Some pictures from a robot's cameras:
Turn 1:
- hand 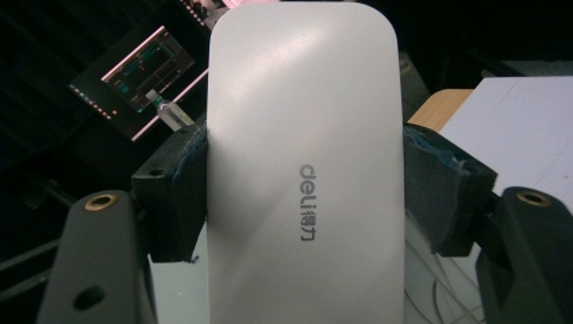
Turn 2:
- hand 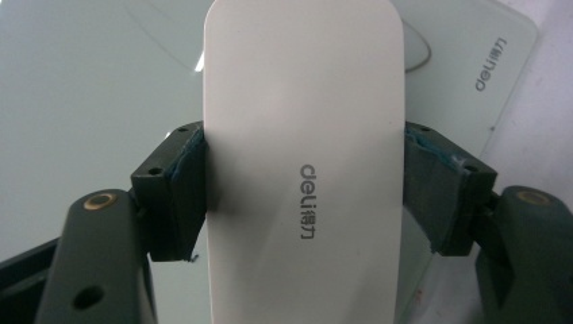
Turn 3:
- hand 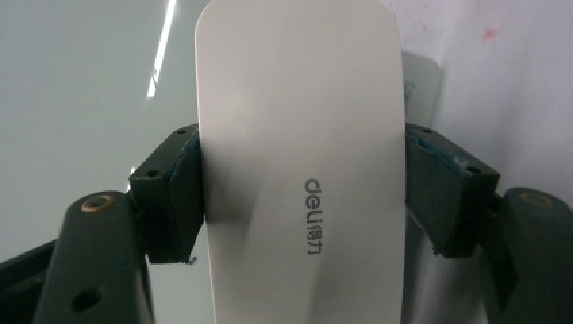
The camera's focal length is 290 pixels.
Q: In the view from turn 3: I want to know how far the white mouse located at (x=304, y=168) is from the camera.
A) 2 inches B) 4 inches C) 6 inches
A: B
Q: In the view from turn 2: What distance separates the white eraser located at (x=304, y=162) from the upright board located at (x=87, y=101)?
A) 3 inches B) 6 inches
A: B
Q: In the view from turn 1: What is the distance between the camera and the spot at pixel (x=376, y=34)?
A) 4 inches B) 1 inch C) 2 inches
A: A
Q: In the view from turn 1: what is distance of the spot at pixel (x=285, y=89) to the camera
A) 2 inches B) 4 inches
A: B
